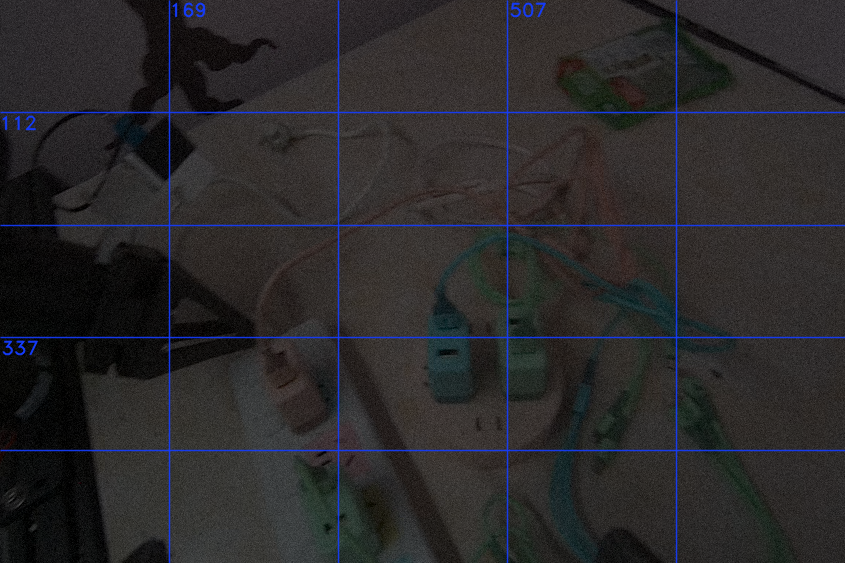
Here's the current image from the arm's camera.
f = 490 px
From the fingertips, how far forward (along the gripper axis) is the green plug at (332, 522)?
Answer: About 0.107 m.
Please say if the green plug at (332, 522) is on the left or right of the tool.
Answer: Left.
